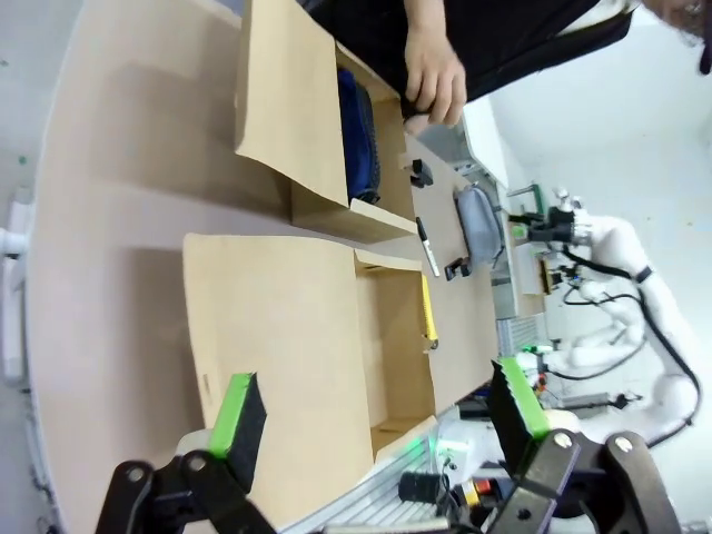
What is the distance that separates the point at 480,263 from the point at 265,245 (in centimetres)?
85.4

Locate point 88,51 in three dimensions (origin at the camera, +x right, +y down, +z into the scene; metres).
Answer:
(-0.250, -0.207, 0.276)

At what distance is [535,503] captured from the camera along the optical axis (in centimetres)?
6.8

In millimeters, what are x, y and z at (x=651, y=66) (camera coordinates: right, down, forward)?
(2013, -1408, 1948)

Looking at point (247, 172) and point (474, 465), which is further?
point (474, 465)

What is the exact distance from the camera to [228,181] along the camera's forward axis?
41.6 cm

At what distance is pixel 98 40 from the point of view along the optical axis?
0.284m

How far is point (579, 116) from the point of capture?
2.577 m

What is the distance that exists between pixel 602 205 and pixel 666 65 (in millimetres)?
1278

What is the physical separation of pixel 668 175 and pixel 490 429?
9.288 ft

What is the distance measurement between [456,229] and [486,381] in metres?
0.428

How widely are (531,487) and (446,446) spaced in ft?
3.463

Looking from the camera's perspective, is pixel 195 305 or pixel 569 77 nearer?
pixel 195 305

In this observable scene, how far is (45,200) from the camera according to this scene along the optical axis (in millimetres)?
248

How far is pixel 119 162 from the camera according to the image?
309mm

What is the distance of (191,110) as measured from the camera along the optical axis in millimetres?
380

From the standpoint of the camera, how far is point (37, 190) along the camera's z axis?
0.242 metres

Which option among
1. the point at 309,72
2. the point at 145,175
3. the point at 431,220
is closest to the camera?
the point at 145,175

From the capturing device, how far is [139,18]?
1.059ft

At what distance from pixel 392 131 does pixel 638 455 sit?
62.3 cm

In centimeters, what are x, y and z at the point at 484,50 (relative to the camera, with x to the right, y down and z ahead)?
(22.7, -39.3, 61.4)

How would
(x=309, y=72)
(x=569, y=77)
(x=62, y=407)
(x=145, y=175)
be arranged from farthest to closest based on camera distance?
1. (x=569, y=77)
2. (x=309, y=72)
3. (x=145, y=175)
4. (x=62, y=407)

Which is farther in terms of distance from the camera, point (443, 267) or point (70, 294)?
point (443, 267)
